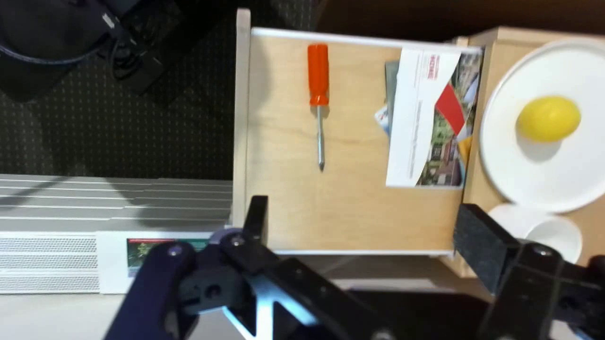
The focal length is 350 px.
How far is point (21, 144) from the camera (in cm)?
114.8
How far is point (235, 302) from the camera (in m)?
0.116
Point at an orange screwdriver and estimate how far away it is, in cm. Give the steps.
Pixel: (318, 48)
Endpoints: (317, 44), (321, 171)
Span in pixels = sqrt((321 - 317)^2 + (171 - 44)^2) = 127 px
Real span ≈ 19.0 cm
Distance = focal length * real span / span in pixels = 350 * 19.0 / 127 = 52.4 cm
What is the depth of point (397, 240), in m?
0.592
